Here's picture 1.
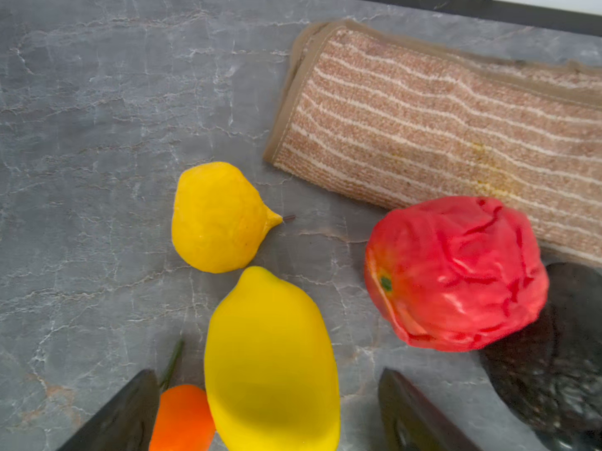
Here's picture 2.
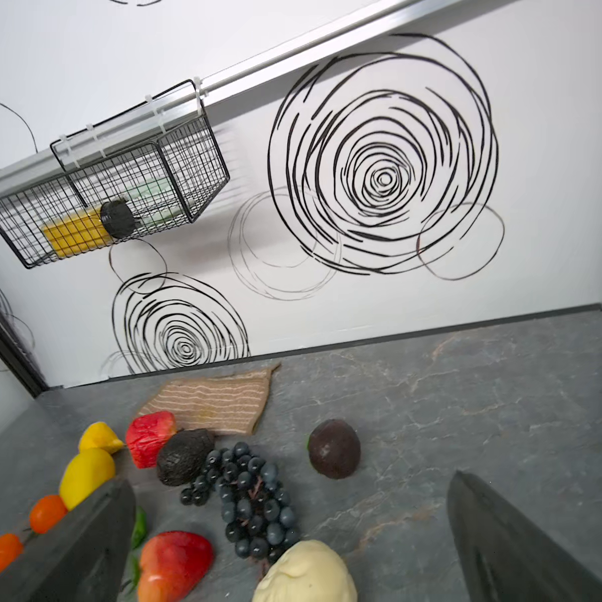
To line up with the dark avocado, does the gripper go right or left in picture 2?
left
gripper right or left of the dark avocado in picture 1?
left
